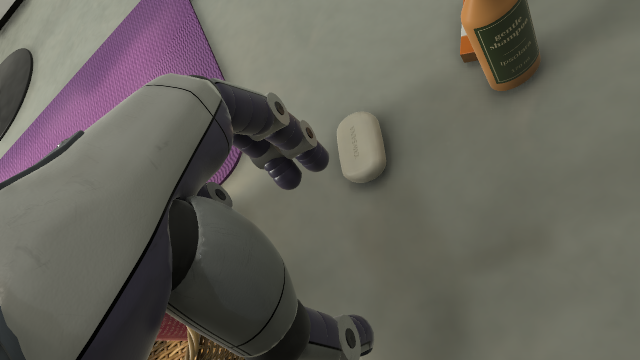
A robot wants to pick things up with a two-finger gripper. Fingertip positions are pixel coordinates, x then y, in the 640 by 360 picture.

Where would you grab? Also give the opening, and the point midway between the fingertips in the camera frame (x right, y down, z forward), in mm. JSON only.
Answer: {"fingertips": [[337, 159], [393, 140]], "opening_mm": 76, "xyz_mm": [54, -36, 515]}

